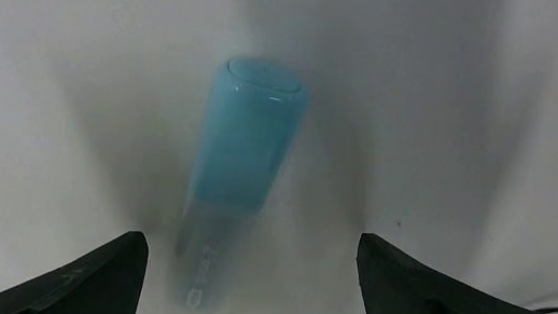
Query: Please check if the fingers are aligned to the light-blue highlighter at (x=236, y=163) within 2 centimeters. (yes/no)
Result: No
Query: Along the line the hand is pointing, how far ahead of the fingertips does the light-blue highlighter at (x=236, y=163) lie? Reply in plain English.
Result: The forward distance from the fingertips along the gripper's pointing direction to the light-blue highlighter at (x=236, y=163) is 0.5 centimeters.
